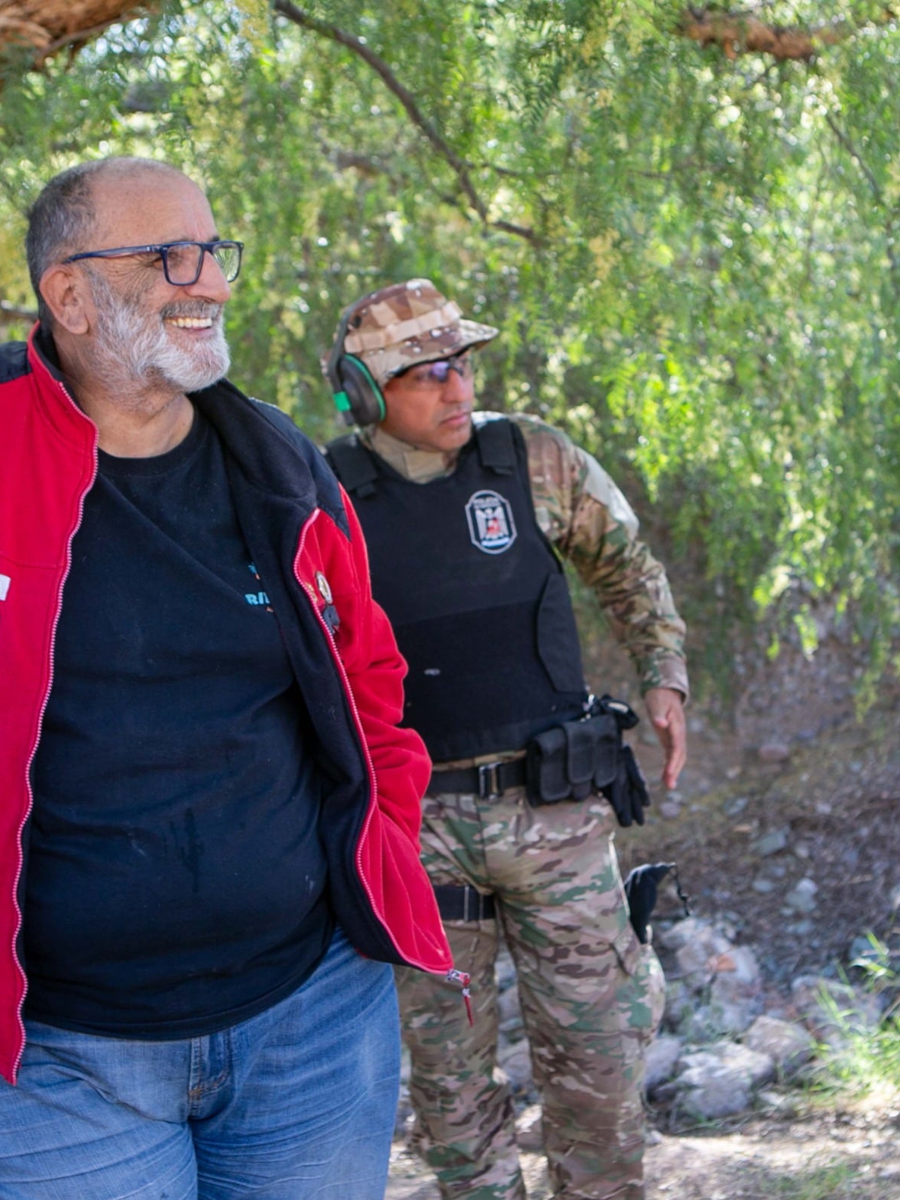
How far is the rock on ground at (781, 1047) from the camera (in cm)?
469.5
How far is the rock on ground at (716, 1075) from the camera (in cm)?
439.5
